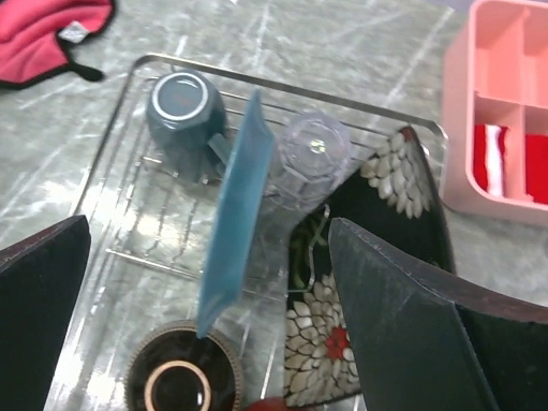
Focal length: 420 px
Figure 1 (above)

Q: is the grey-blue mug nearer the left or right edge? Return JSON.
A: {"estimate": "left"}
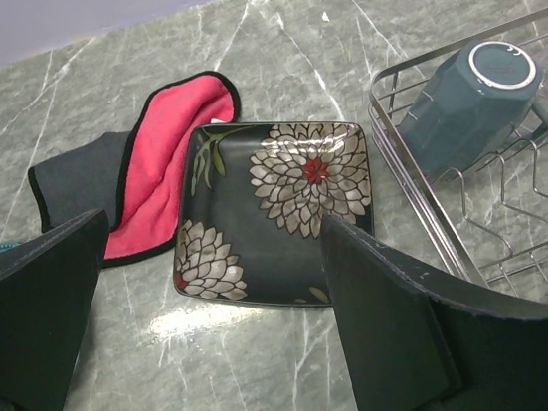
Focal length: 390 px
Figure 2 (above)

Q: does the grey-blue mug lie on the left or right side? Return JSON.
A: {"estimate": "right"}
